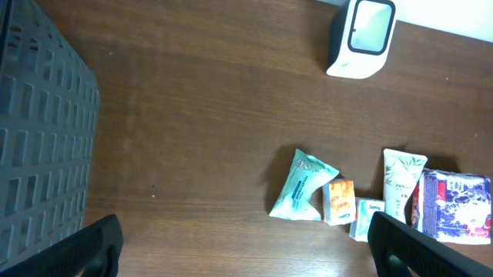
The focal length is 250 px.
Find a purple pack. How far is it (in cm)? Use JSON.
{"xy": [452, 195], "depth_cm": 44.4}
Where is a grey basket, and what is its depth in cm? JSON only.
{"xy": [48, 85], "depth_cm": 22.0}
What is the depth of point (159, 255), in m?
0.403
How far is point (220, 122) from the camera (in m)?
0.432
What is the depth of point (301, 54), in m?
0.466
